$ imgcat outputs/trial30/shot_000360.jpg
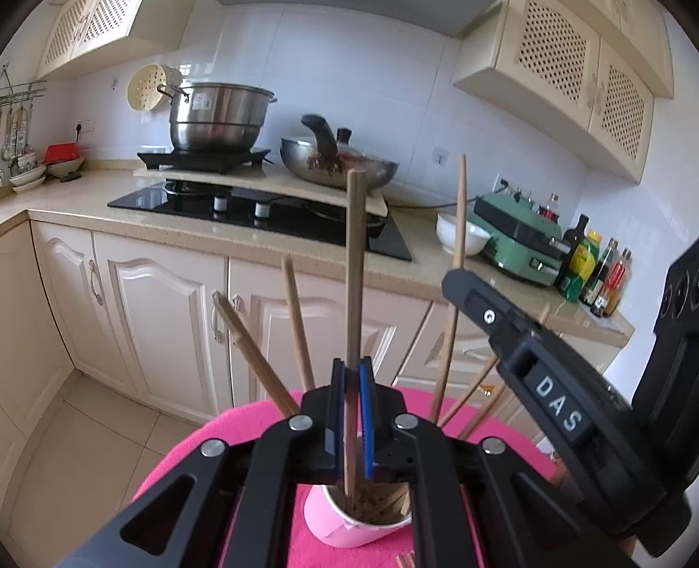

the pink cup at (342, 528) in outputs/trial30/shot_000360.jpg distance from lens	13.6 centimetres
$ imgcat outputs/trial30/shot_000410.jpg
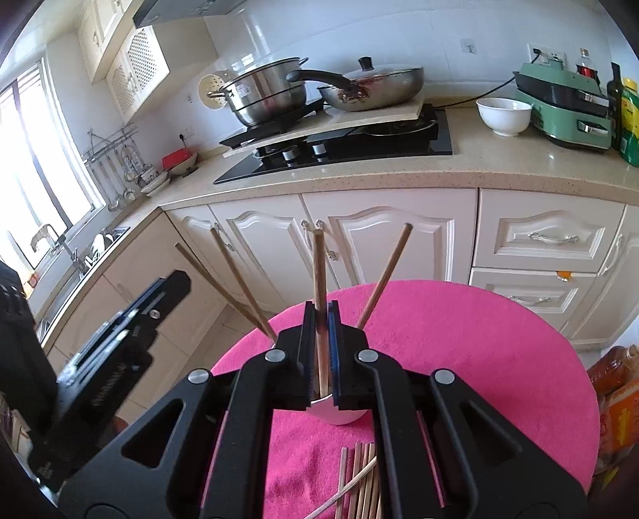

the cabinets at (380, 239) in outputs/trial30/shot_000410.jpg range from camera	59.1 centimetres
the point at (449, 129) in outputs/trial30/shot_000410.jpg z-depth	53.8 centimetres
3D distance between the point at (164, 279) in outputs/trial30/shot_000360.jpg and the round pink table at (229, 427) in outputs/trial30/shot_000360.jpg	41.5 centimetres
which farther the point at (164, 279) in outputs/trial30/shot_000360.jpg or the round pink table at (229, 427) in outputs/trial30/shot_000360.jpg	the point at (164, 279) in outputs/trial30/shot_000360.jpg
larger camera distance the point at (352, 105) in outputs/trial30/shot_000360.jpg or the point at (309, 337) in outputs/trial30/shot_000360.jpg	the point at (352, 105) in outputs/trial30/shot_000360.jpg
